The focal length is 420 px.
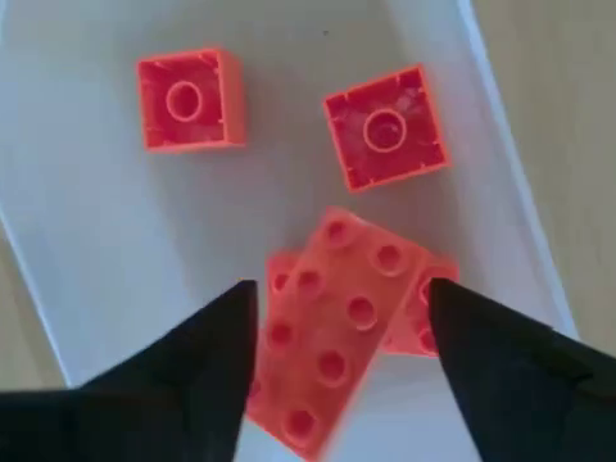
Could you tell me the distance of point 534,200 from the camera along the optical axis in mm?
145

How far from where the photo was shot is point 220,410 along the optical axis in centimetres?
7.6

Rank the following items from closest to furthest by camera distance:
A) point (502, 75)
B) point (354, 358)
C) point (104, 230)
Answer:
point (354, 358)
point (502, 75)
point (104, 230)

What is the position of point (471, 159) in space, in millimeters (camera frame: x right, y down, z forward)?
(58, -25, 148)

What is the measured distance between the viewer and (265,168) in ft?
0.539

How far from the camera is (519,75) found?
5.53 inches

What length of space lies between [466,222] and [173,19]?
136 mm

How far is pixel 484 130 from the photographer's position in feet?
0.477

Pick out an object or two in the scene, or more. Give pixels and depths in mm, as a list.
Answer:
- long red-orange brick (336,326): 120 mm

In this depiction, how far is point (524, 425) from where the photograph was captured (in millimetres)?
68

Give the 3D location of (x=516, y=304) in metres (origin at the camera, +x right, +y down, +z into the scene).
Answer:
(0.075, 0.027, 0.151)

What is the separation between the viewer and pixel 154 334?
0.185m

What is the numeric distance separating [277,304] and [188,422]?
0.212 feet

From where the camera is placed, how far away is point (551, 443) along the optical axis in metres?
0.062

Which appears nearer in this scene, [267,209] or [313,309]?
[313,309]

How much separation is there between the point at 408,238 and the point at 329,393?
6.6 cm

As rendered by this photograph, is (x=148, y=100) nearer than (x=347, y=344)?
No

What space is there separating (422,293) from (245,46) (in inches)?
4.38
